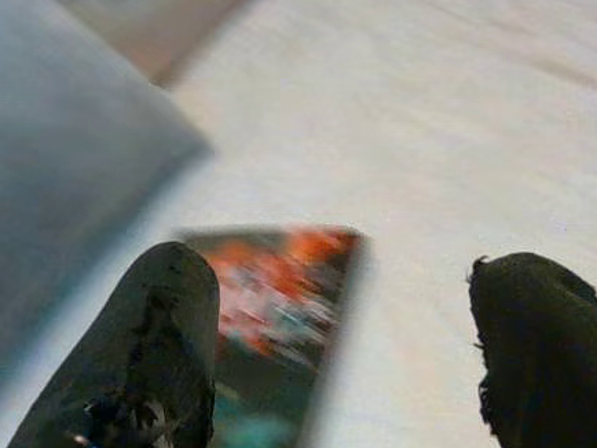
Prompt: Quick one: pixel 2,307 nearer the lens than pixel 132,215?
Response: Yes.

Prompt: Pixel 77,232 and pixel 32,425: which of them is farther from the lens?
Response: Pixel 77,232.

Prompt: How far does the camera sit from pixel 238,285?
Response: About 360 millimetres.

Prompt: What's the distance between pixel 32,425 and pixel 238,285?
Response: About 299 millimetres.

Prompt: Is pixel 517,257 at a shallower depth than pixel 33,28?
Response: Yes.

Prompt: Kindly provide the distance between pixel 132,215 and pixel 77,232.
Response: About 71 millimetres.

Prompt: Please compute the straight-line distance between pixel 33,28 and pixel 2,307.
Response: About 204 millimetres.

